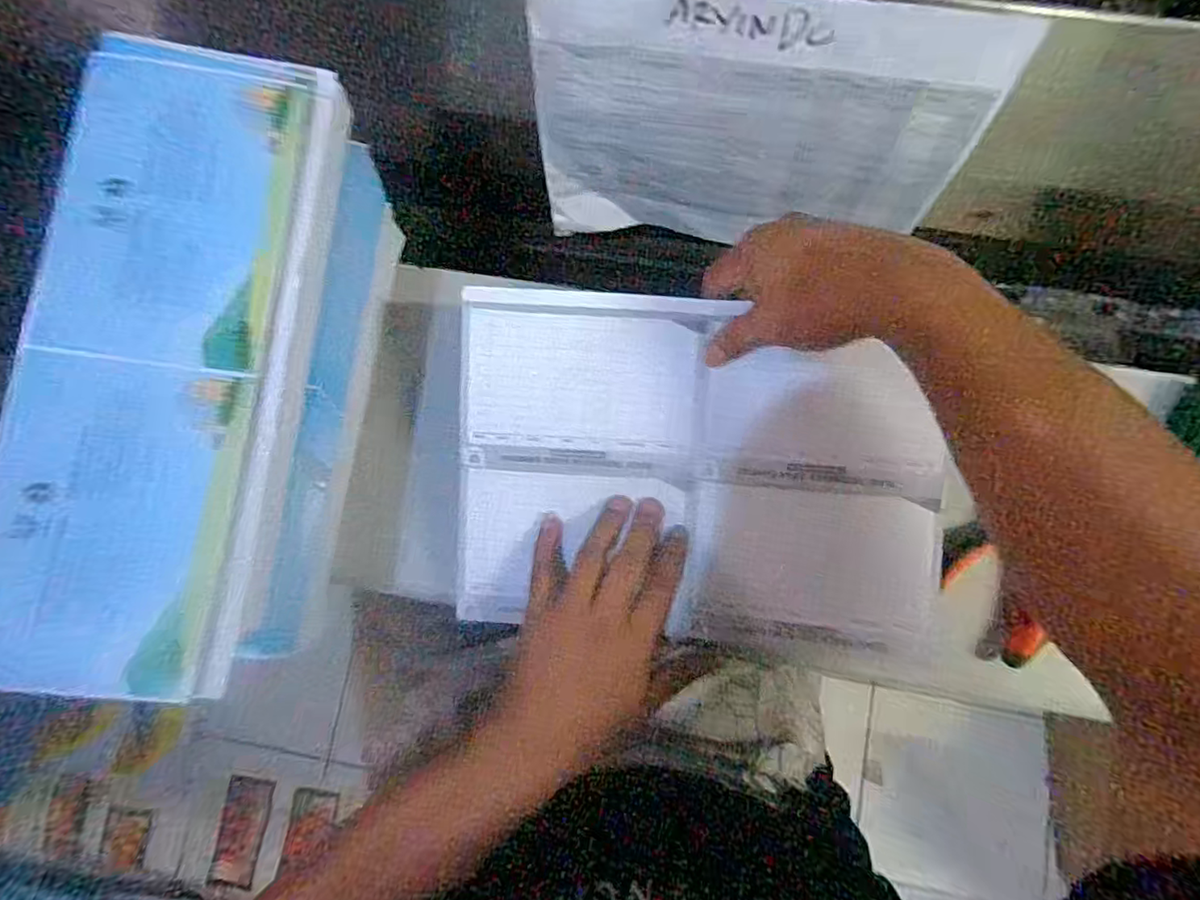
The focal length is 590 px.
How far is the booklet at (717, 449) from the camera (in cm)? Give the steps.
Edge pixels: (459, 471), (945, 471)
True span: about 31.8 cm
Span in the image = 945 - 459 = 486 px
Distance = focal length * true span / span in the image = 590 * 31.8 / 486 = 38.6 cm
